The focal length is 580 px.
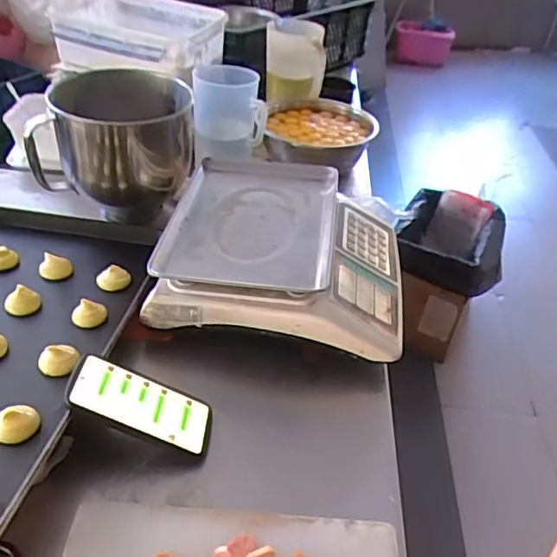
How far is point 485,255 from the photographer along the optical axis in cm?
192.2

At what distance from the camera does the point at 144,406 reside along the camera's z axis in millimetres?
671

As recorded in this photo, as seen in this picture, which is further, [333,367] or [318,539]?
[333,367]

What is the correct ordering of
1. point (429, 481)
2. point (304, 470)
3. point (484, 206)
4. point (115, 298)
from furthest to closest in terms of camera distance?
1. point (484, 206)
2. point (429, 481)
3. point (115, 298)
4. point (304, 470)

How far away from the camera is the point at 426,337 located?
78.81 inches

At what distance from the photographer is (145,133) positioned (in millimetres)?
934

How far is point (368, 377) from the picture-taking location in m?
0.79

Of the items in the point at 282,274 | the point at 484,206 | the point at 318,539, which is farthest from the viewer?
the point at 484,206

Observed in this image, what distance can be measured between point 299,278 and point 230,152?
1.845 ft

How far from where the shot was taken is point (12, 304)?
0.80m

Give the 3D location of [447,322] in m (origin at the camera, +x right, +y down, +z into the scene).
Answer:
(0.590, 0.152, 2.017)

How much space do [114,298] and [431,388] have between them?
142.9 centimetres

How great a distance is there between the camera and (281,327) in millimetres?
764

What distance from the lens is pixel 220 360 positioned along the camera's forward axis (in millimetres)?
807

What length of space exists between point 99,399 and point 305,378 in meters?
0.29

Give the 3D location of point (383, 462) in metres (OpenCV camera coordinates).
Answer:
(0.128, 0.224, 0.705)

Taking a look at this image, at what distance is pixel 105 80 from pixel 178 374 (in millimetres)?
520

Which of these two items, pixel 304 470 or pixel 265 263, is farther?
pixel 265 263

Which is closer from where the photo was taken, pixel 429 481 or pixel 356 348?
pixel 356 348

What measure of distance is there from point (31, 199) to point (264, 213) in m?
0.54

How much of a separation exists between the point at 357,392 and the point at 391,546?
0.24 meters

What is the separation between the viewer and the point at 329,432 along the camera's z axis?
0.78 metres

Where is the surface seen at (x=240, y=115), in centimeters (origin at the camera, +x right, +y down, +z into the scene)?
(-7.9, -34.3, 121.8)
